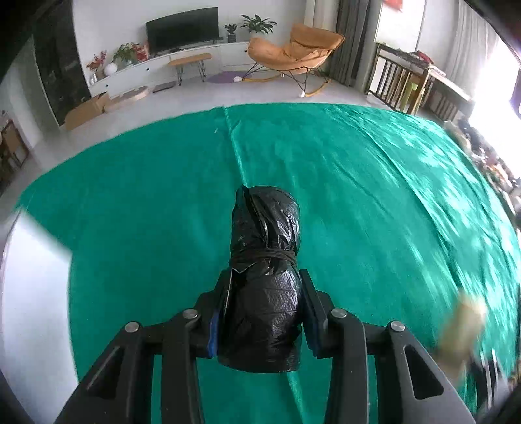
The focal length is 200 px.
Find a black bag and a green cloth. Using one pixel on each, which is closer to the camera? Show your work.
Black bag: pixel (259, 337), depth ≈ 8.3 cm
Green cloth: pixel (404, 225), depth ≈ 20.8 cm
Depths: 8.3 < 20.8
Answer: black bag
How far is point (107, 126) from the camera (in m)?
1.372
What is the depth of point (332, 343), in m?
0.065
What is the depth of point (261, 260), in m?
0.108
